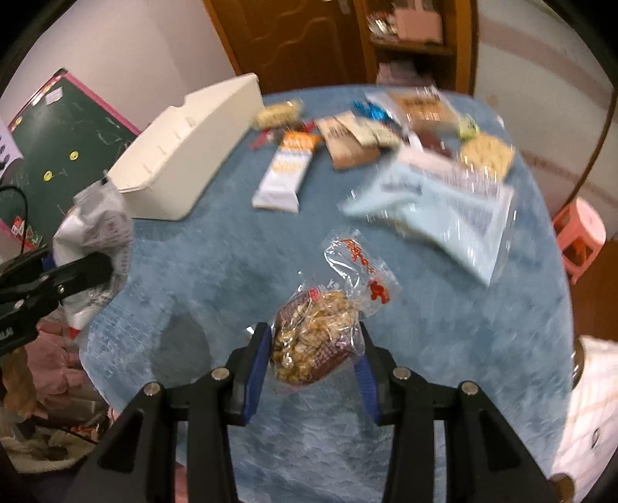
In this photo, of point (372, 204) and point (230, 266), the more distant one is point (230, 266).
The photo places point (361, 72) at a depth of 103.9 centimeters.
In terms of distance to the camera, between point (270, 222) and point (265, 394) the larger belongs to point (270, 222).
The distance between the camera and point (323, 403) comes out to 15.5 centimeters.
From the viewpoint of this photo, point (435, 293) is 17.3 centimeters away.
